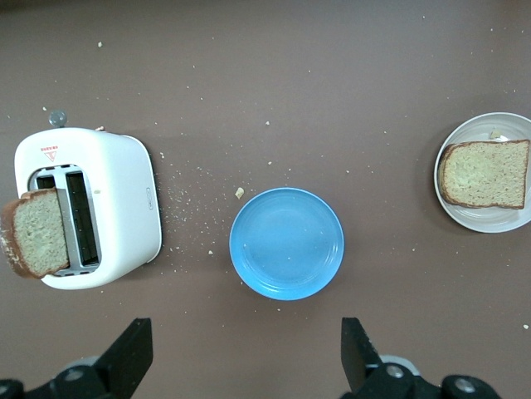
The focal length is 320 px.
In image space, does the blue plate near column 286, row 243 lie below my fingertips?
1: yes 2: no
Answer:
2
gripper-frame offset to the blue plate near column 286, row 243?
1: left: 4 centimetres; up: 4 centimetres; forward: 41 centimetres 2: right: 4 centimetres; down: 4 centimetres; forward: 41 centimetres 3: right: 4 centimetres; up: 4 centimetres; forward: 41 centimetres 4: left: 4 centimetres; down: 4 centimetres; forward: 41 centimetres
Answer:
2
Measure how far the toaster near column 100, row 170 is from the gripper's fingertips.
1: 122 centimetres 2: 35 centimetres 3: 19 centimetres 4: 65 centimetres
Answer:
2
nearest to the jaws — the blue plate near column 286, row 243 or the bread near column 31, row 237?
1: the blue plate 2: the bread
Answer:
2
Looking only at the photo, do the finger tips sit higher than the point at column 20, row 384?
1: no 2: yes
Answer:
2
